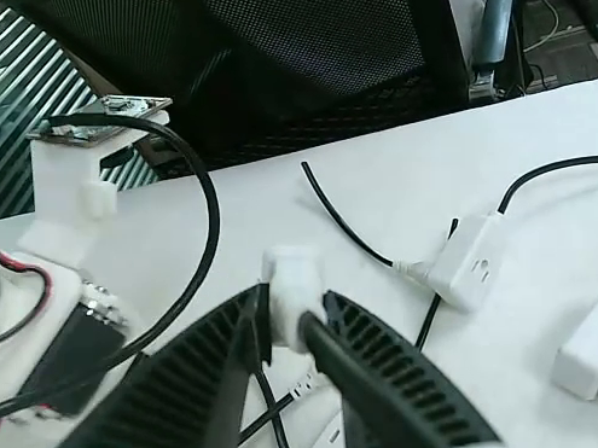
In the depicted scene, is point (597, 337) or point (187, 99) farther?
point (187, 99)

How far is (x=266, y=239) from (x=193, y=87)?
0.339m

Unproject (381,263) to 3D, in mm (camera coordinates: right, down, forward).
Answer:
(55, 26, 364)

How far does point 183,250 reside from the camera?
1.533ft

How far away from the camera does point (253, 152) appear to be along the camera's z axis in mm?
748

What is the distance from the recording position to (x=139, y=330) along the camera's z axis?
1.372 feet

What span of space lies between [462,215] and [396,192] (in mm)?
57

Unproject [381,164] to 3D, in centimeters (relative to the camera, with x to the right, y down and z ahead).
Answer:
(6.6, -4.7, 43.9)

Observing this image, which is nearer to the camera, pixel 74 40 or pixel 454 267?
pixel 454 267

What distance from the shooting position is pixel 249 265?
0.414 meters

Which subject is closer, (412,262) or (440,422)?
(440,422)

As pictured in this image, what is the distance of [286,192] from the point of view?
0.458 m

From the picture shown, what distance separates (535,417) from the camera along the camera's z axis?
26.1 cm

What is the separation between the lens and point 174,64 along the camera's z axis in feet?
2.162

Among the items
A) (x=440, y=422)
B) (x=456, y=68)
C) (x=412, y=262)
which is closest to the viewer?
(x=440, y=422)

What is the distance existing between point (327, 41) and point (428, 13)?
11.2cm

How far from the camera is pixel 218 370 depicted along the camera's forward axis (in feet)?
0.334

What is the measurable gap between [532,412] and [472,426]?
0.673 feet

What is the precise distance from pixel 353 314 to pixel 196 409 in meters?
0.045

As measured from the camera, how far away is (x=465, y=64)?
60.6cm

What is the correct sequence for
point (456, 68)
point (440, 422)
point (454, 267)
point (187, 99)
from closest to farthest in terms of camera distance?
point (440, 422), point (454, 267), point (456, 68), point (187, 99)

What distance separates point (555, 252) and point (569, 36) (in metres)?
1.596

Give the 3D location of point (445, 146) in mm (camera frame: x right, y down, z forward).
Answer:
(113, -60, 424)
